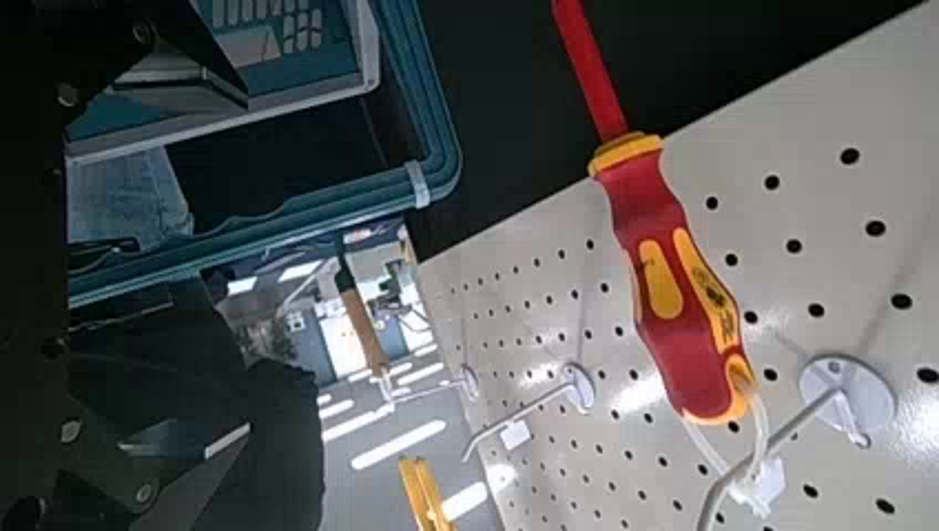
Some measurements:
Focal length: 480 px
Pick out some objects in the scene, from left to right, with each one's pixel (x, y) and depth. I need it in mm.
1. metal pegboard hook: [468, 381], 501 mm
2. metal pegboard hook: [579, 388], 347 mm
3. red yellow screwdriver: [685, 315], 150 mm
4. white pegboard: [811, 195], 194 mm
5. metal pegboard hook: [842, 392], 199 mm

